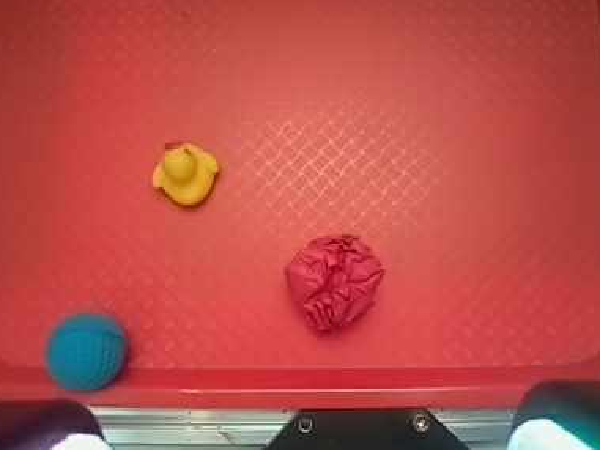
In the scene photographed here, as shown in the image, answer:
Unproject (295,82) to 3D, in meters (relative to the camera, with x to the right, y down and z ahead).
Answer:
(-0.003, -0.087, 0.321)

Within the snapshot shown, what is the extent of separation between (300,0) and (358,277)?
0.18 m

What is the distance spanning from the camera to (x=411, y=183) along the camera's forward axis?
1.024ft

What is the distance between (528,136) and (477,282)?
0.312 ft

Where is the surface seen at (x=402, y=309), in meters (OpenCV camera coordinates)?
(0.060, 0.049, 0.302)

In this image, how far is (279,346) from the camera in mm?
299

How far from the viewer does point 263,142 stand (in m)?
0.32

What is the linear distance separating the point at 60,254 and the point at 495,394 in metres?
0.26

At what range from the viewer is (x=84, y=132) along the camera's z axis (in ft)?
1.04

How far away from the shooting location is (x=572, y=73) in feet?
1.05

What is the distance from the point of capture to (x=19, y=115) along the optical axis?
32.0 centimetres

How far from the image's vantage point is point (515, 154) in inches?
12.38

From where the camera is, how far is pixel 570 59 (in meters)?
0.32

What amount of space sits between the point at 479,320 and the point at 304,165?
13.7cm

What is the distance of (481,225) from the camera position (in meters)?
0.31

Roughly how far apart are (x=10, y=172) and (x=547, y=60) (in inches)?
13.43

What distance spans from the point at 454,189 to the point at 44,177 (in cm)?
24.9

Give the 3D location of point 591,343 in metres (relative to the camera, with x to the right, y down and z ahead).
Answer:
(0.171, 0.070, 0.299)
